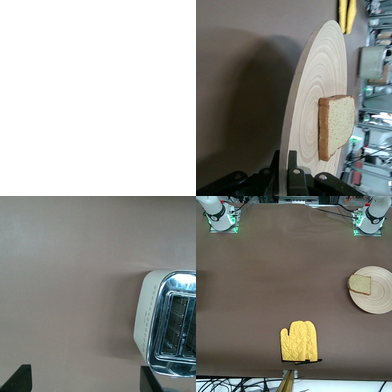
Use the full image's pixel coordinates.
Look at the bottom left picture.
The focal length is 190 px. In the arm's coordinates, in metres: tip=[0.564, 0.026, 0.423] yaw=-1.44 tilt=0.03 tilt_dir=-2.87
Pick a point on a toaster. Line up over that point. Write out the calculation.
Toaster: at (184, 323)
Going straight down, the gripper lands at: (94, 301)
Error right in the image ≈ 0.206 m
Error up in the image ≈ -0.029 m
Image right, in the arm's axes = (cos(yaw), sin(yaw)) = (cos(-1.44), sin(-1.44)) = (0.130, -0.991)
Image up, in the arm's axes = (-sin(yaw), cos(yaw)) = (0.991, 0.130)
Move = error right · image right + error up · image up = 0.206 · (0.130, -0.991) + (-0.029) · (0.991, 0.130) = (-0.002, -0.208) m
New position = tip + move = (0.564, 0.026) + (-0.002, -0.208) = (0.562, -0.182) m
Distance to move = √((-0.002)² + (-0.208)²) = 0.208 m
Lined up before moving (within 0.02 m)? 0.208 ≥ 0.02, so no
